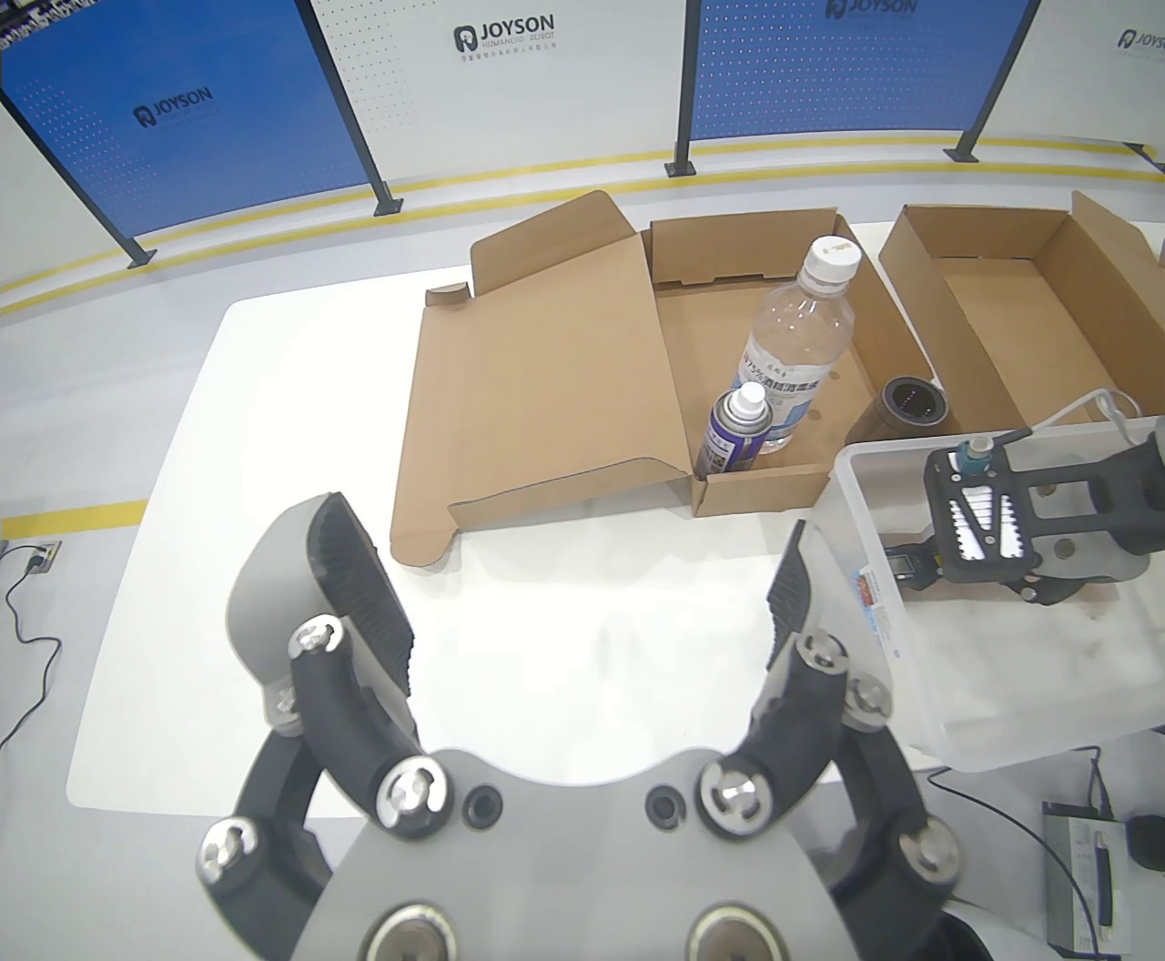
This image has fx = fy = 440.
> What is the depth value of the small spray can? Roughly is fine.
Approx. 0.30 m
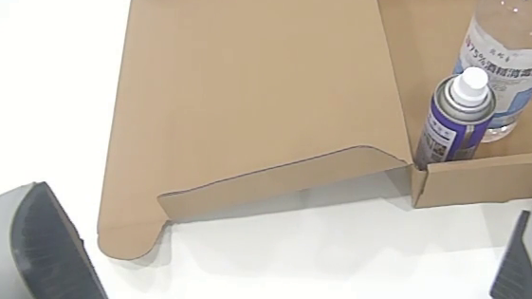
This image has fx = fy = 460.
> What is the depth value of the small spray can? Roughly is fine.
Approx. 0.30 m
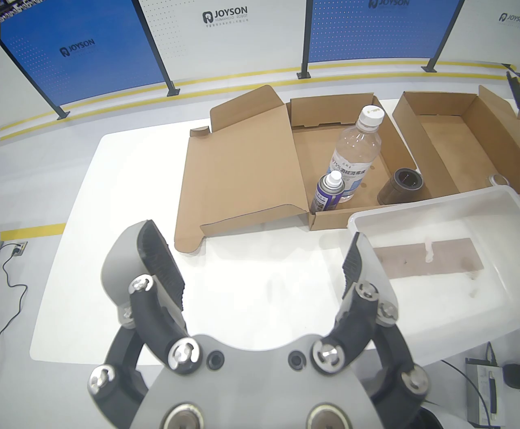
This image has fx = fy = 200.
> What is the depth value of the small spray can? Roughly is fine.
Approx. 0.30 m
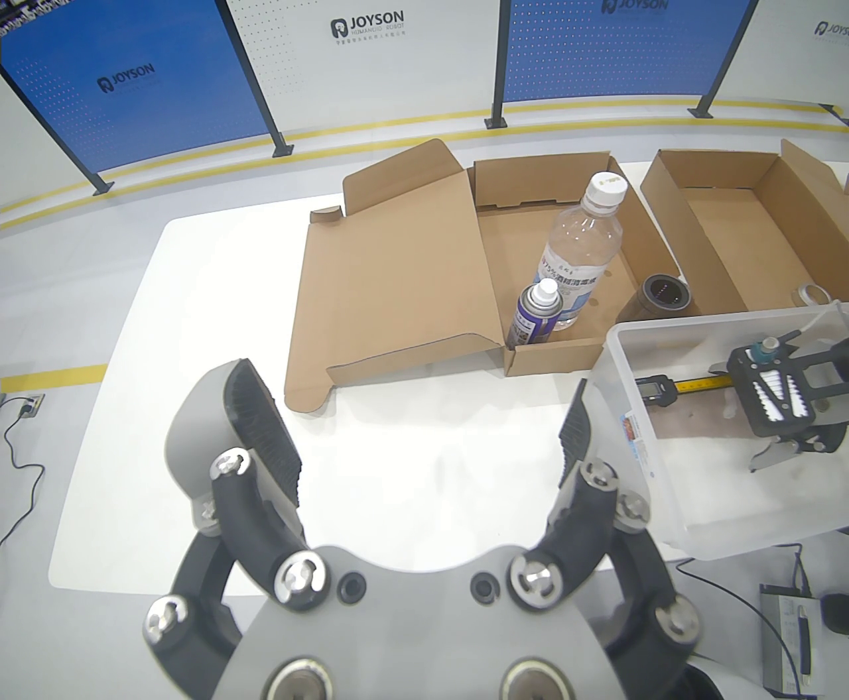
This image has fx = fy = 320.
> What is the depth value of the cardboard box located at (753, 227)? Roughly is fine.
Approx. 0.45 m
